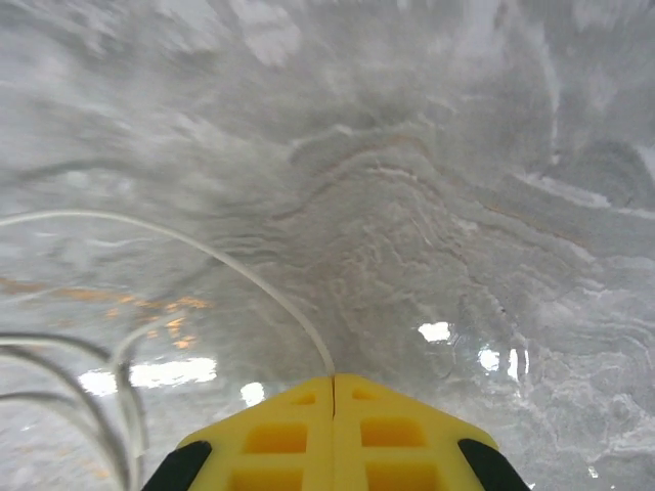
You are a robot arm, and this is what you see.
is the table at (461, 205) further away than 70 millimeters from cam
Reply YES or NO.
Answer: YES
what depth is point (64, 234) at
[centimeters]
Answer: 9.3 centimeters
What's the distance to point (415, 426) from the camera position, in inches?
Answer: 2.8 inches
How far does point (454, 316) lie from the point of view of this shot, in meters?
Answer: 0.101 meters
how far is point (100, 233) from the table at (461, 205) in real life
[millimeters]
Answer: 85 millimeters
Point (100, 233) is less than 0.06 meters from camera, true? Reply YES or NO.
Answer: NO
